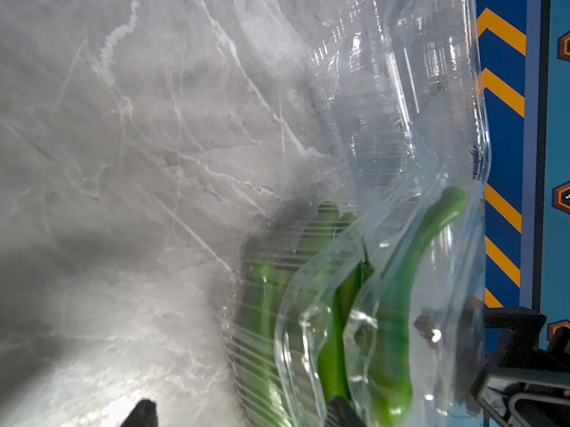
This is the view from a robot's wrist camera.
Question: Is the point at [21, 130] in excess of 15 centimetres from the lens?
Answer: no

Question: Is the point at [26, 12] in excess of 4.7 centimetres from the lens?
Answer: yes

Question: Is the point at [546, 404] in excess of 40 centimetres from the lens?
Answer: no

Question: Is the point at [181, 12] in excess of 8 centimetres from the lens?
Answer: yes

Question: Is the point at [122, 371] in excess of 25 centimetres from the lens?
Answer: no

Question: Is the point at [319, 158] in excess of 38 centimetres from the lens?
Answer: no

